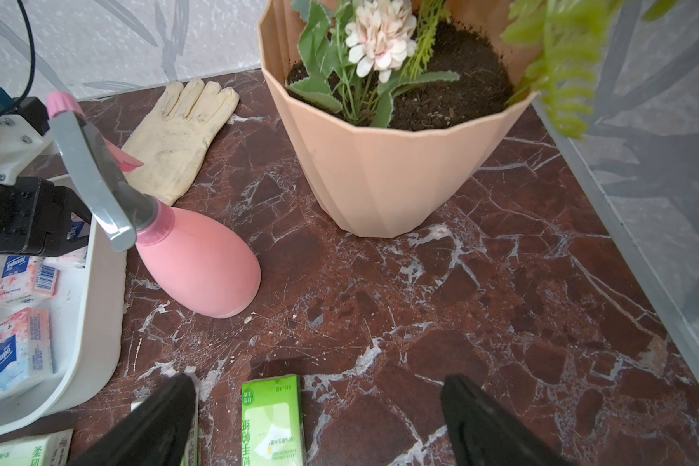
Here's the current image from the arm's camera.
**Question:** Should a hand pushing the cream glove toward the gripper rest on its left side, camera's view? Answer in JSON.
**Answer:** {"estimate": "yes"}

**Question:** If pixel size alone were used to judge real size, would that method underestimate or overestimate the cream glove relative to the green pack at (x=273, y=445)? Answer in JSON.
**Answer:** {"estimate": "underestimate"}

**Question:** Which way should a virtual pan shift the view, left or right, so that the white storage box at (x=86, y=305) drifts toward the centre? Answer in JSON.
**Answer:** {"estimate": "left"}

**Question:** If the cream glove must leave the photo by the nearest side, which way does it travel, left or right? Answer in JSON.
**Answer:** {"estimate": "left"}

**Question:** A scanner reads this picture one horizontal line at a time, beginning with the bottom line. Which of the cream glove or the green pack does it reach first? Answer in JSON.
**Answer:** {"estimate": "the green pack"}

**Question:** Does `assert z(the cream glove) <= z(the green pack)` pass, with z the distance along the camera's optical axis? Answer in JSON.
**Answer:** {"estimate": "no"}

